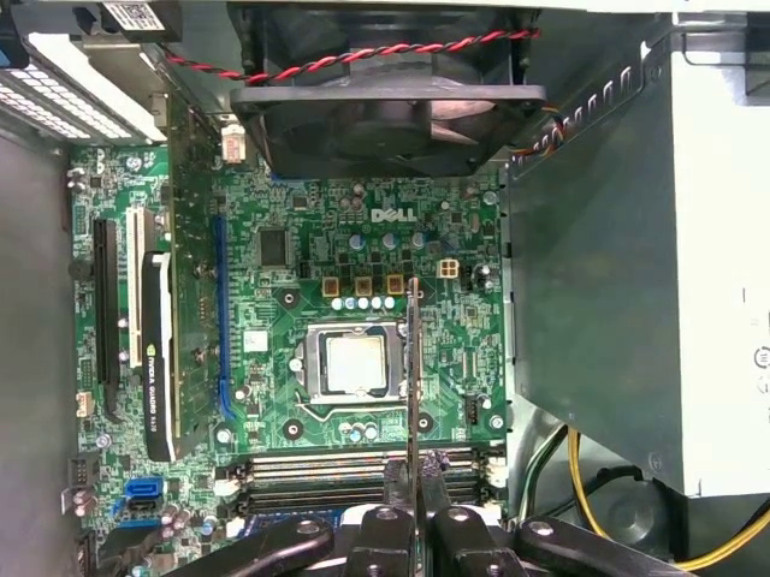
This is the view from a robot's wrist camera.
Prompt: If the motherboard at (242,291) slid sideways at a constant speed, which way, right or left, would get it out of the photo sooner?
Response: Left.

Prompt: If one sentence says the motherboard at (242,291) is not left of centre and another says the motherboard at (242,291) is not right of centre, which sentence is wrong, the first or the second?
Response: The first.

